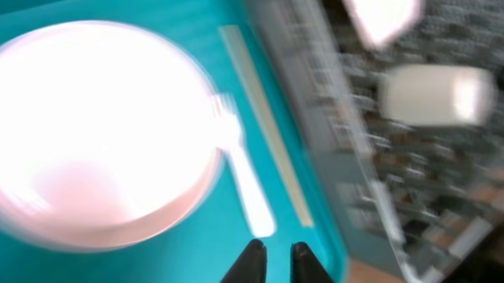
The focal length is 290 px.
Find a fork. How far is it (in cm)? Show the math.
Position in the image: (229, 132)
Edge pixels: (217, 96), (264, 236)
Size in the image = sqrt((264 - 217)^2 + (236 - 96)^2) = 148 px
Actual size ≈ 15.7 cm
Depth = focal length * actual size / size in the image = 290 * 15.7 / 148 = 30.8 cm
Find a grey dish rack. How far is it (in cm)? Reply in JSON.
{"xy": [400, 173], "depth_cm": 38.2}
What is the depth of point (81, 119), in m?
0.240
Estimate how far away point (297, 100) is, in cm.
29.1
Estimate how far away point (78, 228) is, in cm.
23.9
